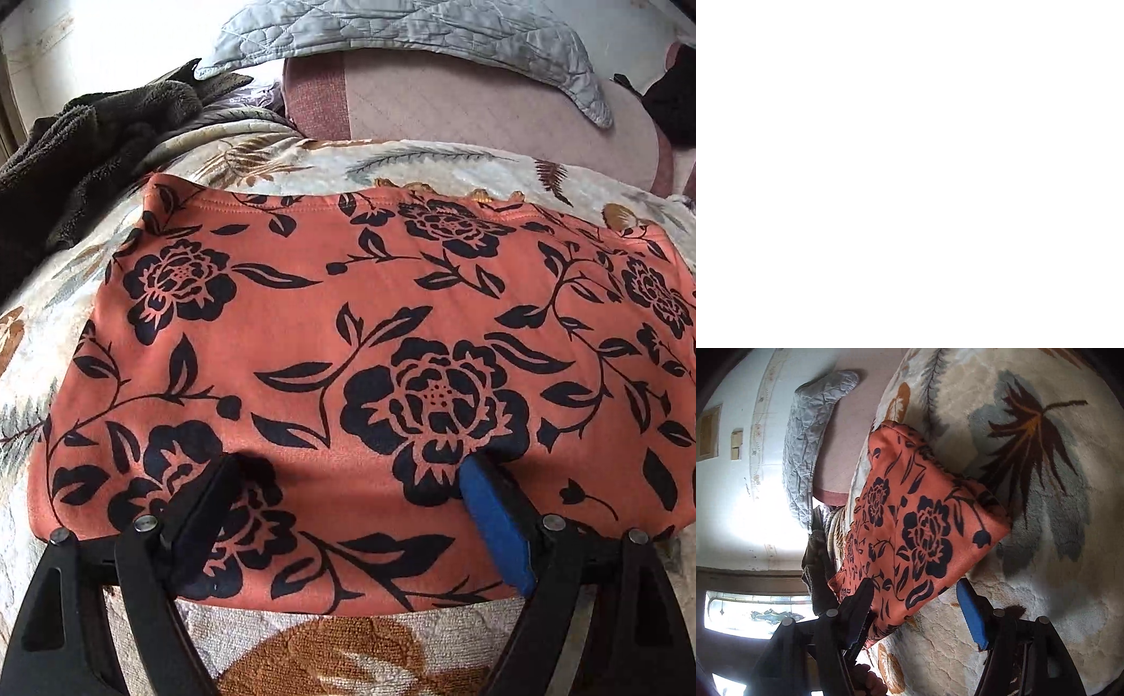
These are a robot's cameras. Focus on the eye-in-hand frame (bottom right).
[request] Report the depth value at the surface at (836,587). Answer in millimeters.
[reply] 459
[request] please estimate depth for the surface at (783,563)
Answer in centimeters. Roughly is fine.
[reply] 112
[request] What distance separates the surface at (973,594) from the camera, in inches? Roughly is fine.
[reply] 4
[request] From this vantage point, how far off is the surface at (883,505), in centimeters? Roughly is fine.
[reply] 21
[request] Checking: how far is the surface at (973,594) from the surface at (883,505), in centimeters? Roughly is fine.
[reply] 16
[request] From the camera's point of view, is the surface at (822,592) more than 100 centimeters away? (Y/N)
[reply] N
